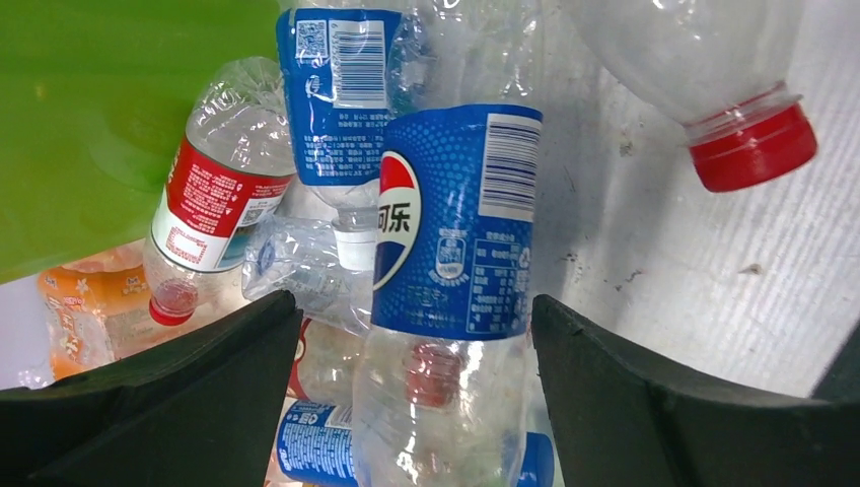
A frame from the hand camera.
Q: Output the position of the blue-labelled bottle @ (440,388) minus the position of the fingertips, along camera axes x right, y down, z forward, in cm.
A: (0.9, 2.8, -0.7)
Q: Give the vector from the gripper fingertips to the lid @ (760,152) in cm, in the camera frame with x right, y down, z forward.
A: (10.5, -4.6, -2.0)
